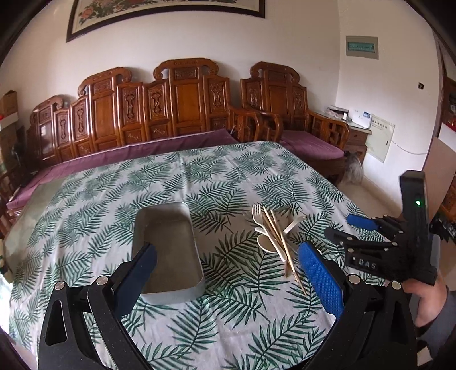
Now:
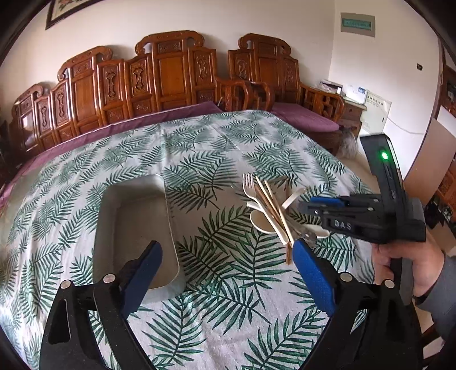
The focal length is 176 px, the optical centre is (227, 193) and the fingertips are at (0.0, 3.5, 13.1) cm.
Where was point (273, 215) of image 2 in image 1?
[276, 238]
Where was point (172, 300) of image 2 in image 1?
[193, 301]
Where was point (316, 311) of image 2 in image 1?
[307, 315]
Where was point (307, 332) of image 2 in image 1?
[299, 330]
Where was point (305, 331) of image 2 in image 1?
[297, 330]
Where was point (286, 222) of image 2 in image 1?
[286, 244]
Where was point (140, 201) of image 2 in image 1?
[167, 223]
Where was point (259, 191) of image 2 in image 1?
[265, 219]
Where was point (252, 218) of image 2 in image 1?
[259, 240]
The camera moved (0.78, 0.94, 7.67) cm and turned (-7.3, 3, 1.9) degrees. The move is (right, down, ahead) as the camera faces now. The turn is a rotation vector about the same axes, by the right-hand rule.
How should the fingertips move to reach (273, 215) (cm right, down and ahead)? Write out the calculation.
Same point in image 1: (276, 238)
Lens distortion: small
With the camera's turn undone = (276, 238) rotated by (7.3, -3, -1.9) degrees = (266, 213)
Disparity in x = 266 - 273 = -7 px, too small to triangulate
Estimated depth ~ 28.8 cm
Right of the camera ~ 7.7 cm
Down from the camera ~ 3.6 cm
From the fingertips = (right, down, depth) - fingertips = (7.7, 3.6, 28.8) - (0.0, 3.5, 13.1) = (7.7, 0.1, 15.7) cm
Would the fingertips close on that exact spot? no
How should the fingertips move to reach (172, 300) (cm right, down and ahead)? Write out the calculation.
Same point in image 1: (193, 301)
Lens distortion: too large to triangulate
Estimated depth ~ 19.5 cm
Right of the camera ~ -7.4 cm
Down from the camera ~ 14.3 cm
From the fingertips = (right, down, depth) - fingertips = (-7.4, 14.3, 19.5) - (0.0, 3.5, 13.1) = (-7.4, 10.8, 6.4) cm
Would the fingertips close on that exact spot? no
